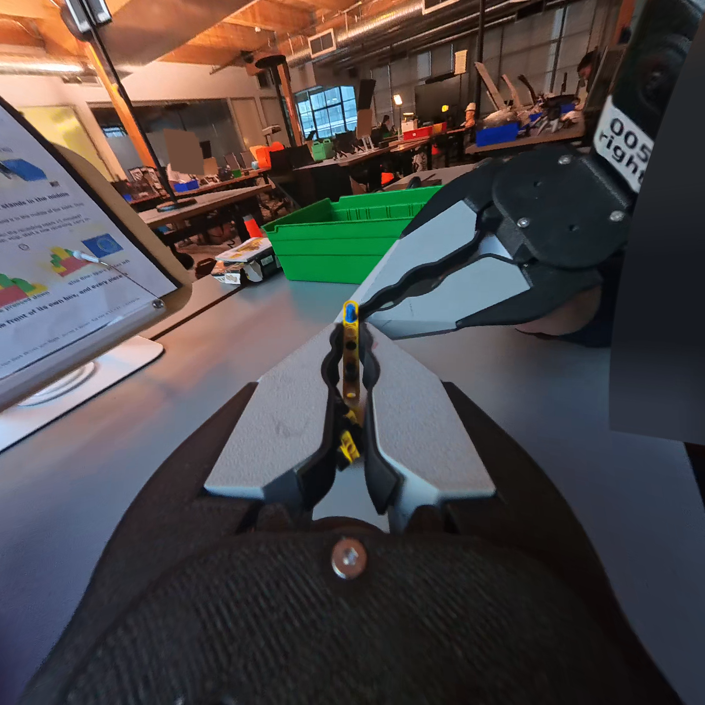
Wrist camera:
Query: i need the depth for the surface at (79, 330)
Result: 30.6 centimetres.
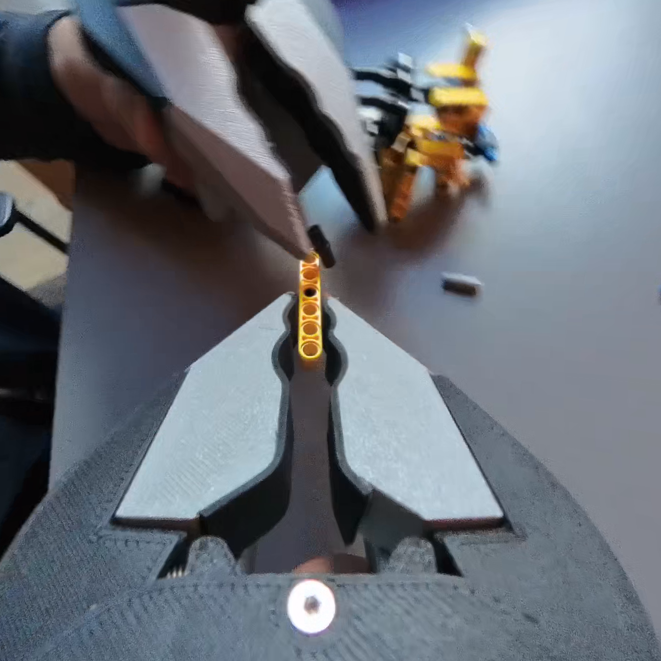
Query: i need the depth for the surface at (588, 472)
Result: 14.1 centimetres.
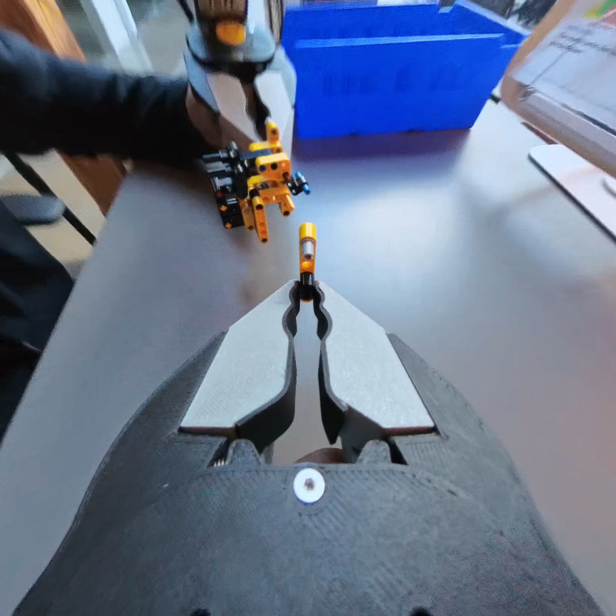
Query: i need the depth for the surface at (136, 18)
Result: 406.0 centimetres.
